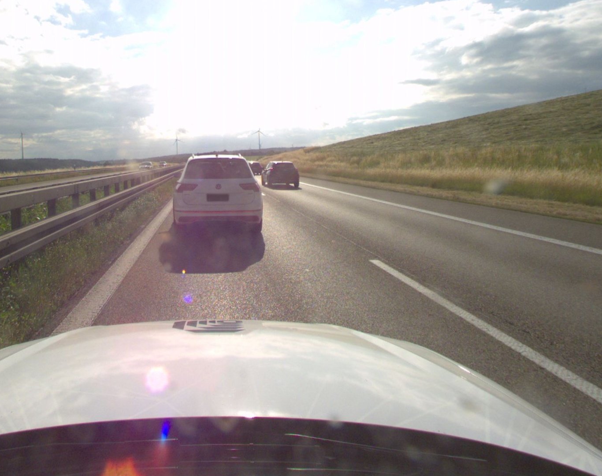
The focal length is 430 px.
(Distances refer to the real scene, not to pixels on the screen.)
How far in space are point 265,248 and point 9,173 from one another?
3448 cm

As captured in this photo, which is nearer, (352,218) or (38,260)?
(38,260)

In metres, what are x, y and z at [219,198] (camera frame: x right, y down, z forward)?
(-1.55, -0.71, 7.90)

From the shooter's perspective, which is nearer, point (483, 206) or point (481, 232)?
point (481, 232)

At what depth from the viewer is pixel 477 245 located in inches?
330

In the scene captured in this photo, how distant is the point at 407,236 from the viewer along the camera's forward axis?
896 centimetres

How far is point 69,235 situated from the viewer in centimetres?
658

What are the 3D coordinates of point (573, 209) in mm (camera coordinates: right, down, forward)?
(7832, -1015, 15086)

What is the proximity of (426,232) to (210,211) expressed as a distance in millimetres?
4430

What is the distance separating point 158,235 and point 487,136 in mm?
62907

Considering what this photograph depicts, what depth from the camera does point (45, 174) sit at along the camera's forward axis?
37.6 meters

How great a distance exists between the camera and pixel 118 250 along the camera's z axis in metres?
6.98

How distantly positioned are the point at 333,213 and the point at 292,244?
4904 mm

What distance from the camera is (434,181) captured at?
1007 inches

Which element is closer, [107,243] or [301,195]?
[107,243]

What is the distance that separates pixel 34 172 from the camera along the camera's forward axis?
35796mm

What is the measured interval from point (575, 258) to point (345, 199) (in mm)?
9742

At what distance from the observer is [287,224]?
1029cm

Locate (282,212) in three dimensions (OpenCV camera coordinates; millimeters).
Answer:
(-601, -697, 12350)

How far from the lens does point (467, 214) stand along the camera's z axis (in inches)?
513

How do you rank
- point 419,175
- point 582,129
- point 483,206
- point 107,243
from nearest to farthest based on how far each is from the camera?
point 107,243
point 483,206
point 419,175
point 582,129

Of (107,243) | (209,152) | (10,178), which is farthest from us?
(10,178)

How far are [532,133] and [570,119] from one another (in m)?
9.56
